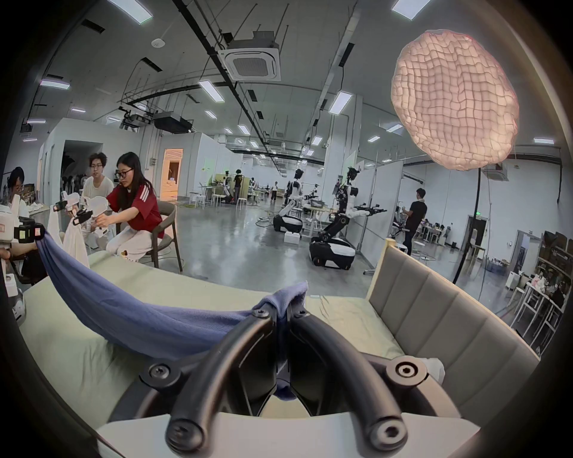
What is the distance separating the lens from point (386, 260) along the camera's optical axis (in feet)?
2.629

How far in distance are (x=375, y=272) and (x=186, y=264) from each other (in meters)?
2.025

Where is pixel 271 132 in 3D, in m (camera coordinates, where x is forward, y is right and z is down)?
(6.935, -0.683, -4.423)

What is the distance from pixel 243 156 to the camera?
22.208 ft

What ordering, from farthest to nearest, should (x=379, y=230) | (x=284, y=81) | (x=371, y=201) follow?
(x=284, y=81)
(x=371, y=201)
(x=379, y=230)

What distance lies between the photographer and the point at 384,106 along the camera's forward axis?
14.676 feet

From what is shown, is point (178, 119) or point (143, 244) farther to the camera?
point (178, 119)

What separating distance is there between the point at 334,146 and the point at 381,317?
5.753m

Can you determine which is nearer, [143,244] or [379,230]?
[143,244]

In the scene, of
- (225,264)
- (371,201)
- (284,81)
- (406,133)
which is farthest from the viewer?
(406,133)

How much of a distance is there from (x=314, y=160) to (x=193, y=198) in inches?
194.62

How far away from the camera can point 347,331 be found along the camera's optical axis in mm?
638

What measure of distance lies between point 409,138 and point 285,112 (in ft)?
18.085

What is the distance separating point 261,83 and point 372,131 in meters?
4.653

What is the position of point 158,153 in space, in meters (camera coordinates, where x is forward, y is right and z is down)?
(5.544, -5.618, -3.352)

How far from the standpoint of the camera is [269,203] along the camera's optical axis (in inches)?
263.71

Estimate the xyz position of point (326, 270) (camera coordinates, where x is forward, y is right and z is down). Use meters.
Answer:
(2.367, 0.582, 0.589)

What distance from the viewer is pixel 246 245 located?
2894 mm

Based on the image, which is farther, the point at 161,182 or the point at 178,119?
the point at 161,182

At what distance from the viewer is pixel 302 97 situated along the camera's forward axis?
5.050 meters

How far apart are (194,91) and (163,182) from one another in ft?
12.797

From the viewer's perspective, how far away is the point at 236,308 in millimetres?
712

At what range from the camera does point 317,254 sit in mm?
2441
